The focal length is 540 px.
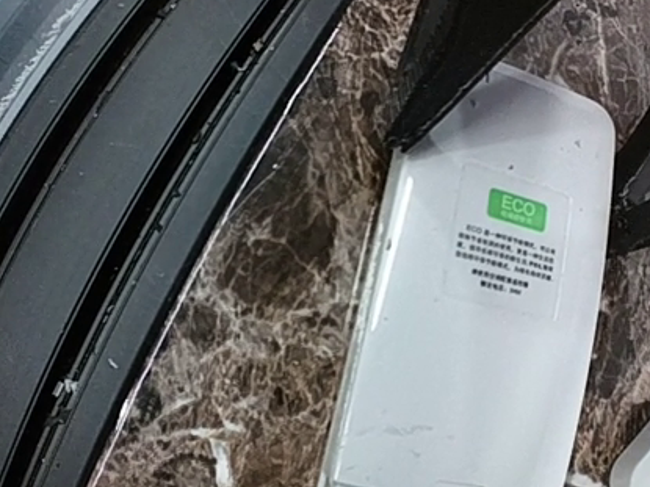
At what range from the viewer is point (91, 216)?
0.384 ft

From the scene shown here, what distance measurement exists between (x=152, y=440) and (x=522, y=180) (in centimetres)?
10.1

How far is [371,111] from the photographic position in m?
0.132

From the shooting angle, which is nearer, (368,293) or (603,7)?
(368,293)

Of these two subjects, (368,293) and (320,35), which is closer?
(368,293)

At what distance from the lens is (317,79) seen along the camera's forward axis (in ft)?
0.431

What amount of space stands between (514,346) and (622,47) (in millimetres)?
113

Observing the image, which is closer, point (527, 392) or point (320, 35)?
point (527, 392)

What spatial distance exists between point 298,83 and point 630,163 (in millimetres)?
89

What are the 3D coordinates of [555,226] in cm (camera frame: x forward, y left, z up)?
(11.4, -5.2, 0.4)

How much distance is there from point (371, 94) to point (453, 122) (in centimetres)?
2.7

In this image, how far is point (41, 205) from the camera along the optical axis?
0.116 meters

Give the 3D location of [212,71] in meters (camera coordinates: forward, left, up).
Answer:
(0.128, 0.028, 0.043)

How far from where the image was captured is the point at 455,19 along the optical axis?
7.8 cm

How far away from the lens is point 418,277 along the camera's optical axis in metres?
0.107

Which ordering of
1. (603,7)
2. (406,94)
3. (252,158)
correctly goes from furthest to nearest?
(603,7), (252,158), (406,94)

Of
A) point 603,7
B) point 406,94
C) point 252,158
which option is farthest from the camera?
point 603,7

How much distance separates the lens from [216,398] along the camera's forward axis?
0.373 ft

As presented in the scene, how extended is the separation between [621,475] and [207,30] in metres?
0.160

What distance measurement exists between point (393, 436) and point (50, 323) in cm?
8.0

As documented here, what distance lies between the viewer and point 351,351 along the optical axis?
0.110m

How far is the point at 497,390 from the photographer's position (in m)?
0.105

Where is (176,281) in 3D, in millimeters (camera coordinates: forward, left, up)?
(117, 33, -8)
